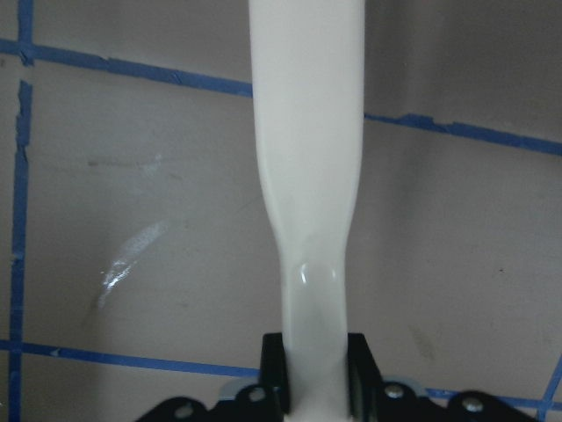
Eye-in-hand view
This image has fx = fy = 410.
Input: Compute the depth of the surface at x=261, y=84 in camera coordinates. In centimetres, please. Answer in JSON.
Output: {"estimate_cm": 14.5}
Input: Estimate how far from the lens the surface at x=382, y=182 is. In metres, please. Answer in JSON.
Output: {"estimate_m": 0.316}
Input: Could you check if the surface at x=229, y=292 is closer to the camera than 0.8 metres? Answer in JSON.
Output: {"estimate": true}
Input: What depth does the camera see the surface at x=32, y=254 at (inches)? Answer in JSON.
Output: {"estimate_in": 12.1}
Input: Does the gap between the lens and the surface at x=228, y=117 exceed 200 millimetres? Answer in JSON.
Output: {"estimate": true}
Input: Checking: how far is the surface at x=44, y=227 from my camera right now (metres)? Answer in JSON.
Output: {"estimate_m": 0.304}
